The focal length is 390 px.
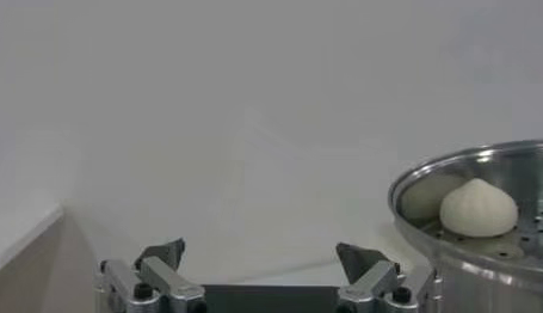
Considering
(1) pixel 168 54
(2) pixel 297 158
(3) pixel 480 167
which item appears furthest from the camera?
(2) pixel 297 158

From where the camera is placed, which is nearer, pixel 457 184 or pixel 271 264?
pixel 457 184

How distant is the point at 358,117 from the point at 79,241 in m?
0.531

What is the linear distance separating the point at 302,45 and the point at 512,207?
0.359 metres

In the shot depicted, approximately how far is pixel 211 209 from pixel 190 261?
10.7 cm

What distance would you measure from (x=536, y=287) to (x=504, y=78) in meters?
0.492

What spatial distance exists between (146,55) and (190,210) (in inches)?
10.57

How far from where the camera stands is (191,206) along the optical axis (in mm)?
673

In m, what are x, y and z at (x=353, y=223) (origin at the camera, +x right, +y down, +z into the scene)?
(0.143, 0.118, 0.700)

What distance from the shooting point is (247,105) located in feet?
2.089

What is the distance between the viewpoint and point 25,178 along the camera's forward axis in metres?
0.641

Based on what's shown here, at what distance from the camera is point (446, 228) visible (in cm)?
46.2

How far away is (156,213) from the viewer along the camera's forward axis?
2.209ft

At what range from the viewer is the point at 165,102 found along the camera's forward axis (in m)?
0.626

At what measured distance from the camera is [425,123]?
2.173 feet

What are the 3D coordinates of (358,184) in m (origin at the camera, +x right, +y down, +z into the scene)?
(0.147, 0.048, 0.682)

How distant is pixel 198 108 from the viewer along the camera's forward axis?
633 millimetres

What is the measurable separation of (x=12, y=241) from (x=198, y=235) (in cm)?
28.6

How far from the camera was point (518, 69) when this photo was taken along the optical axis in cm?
64.8

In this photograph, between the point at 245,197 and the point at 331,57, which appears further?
the point at 245,197

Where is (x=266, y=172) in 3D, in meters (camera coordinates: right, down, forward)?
(-0.009, 0.027, 0.667)

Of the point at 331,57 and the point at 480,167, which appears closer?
the point at 480,167

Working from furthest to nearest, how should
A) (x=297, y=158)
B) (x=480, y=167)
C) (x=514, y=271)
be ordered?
(x=297, y=158), (x=480, y=167), (x=514, y=271)
